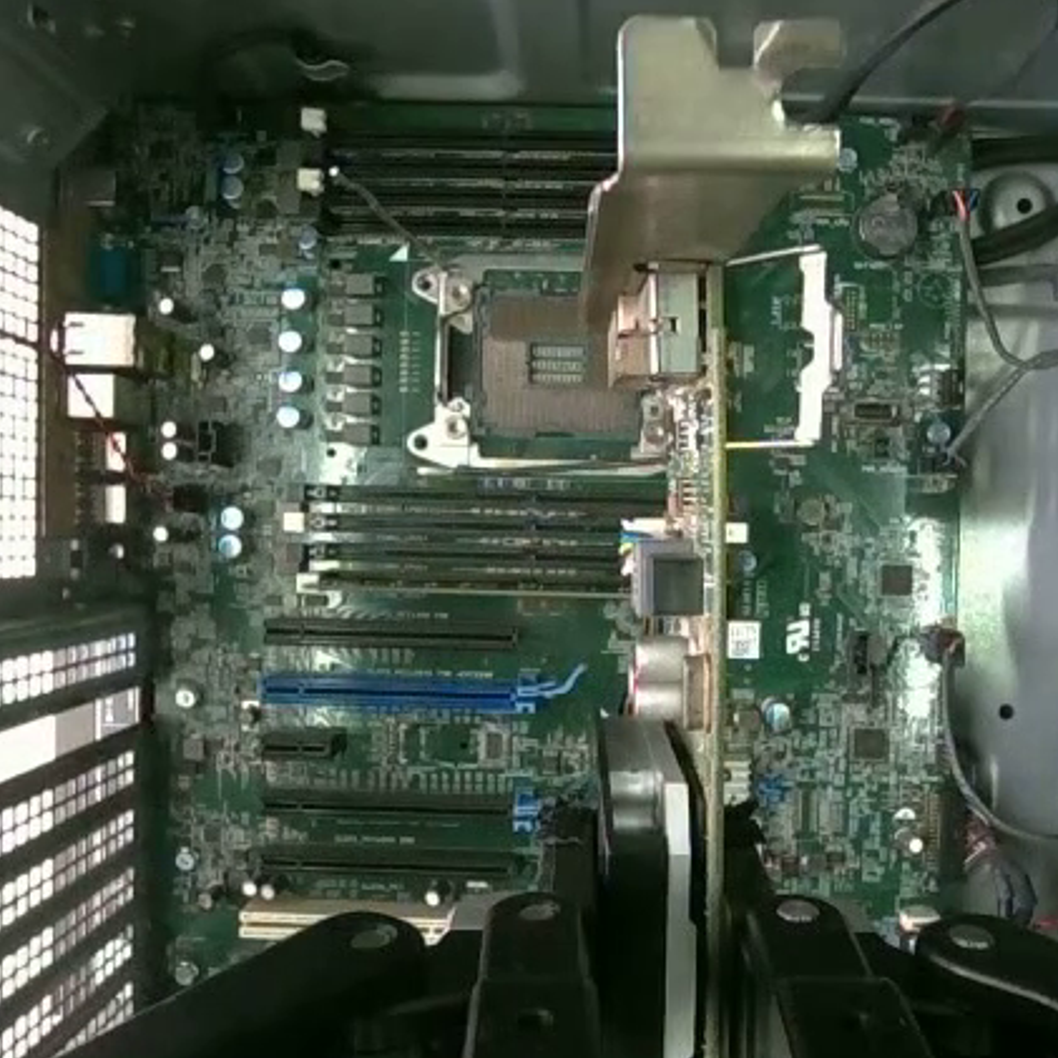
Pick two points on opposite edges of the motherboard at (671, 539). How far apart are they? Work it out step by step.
True size ≈ 28.4 cm
Endpoints: (152, 546), (954, 536)
Size in pixels = √((954 - 152)² + (546 - 536)²) = 802 px
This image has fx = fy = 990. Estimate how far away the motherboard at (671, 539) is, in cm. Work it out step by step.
Distance from the camera = focal length × true size / size in pixels = 990 × 28.4 / 802 = 35.1 cm
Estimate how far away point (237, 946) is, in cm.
35.5
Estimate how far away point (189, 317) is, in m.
0.349
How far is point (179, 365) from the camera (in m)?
0.349
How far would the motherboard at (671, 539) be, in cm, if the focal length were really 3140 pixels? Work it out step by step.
Distance from the camera = focal length × true size / size in pixels = 3140 × 28.4 / 802 = 111.2 cm
